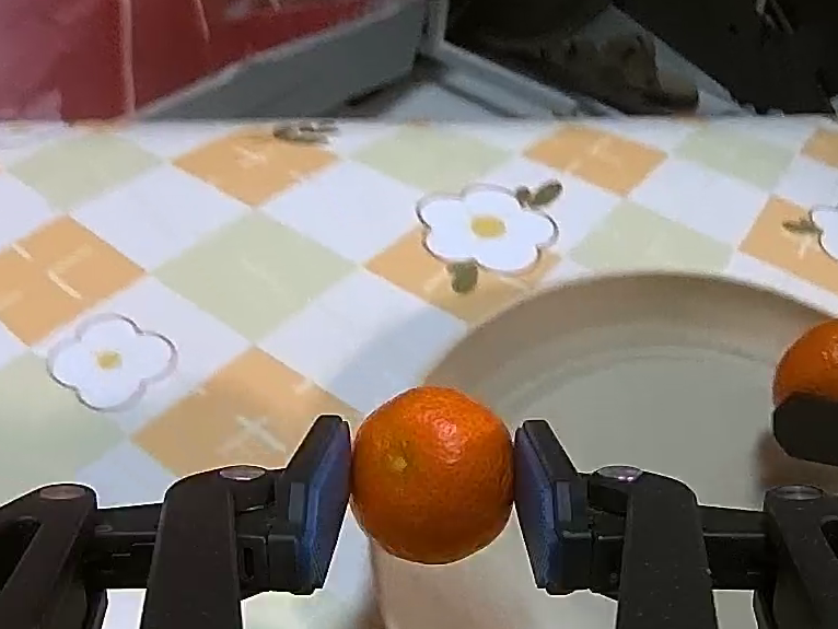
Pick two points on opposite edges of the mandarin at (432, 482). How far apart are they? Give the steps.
Physical size ≈ 3.3 cm
Edge pixels: (432, 387), (432, 563)
Size in pixels = 563 − 387 = 176 px
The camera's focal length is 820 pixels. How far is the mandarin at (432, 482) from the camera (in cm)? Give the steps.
Distance from the camera = focal length × physical size ÷ size in pixels = 820 × 3.3 ÷ 176 = 15.4 cm
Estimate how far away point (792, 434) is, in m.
0.208
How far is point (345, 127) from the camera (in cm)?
39.1
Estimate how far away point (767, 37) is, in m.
1.087
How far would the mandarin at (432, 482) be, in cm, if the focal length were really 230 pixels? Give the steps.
Distance from the camera = focal length × physical size ÷ size in pixels = 230 × 3.3 ÷ 176 = 4.3 cm
